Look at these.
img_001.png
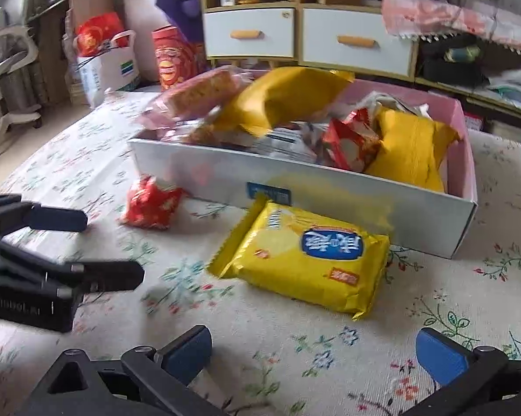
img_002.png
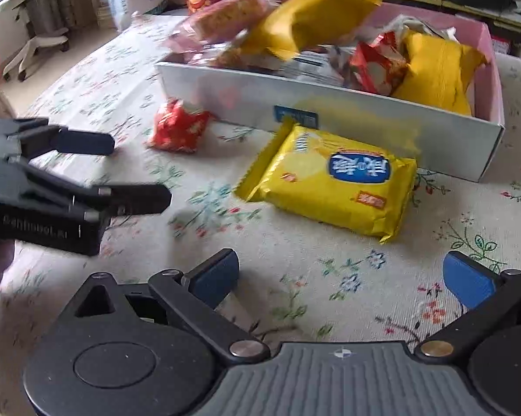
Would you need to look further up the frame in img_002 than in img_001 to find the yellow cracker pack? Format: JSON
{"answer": "yes"}

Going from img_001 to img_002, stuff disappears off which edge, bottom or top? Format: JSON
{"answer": "top"}

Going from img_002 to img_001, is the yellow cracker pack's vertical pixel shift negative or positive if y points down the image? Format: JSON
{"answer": "positive"}

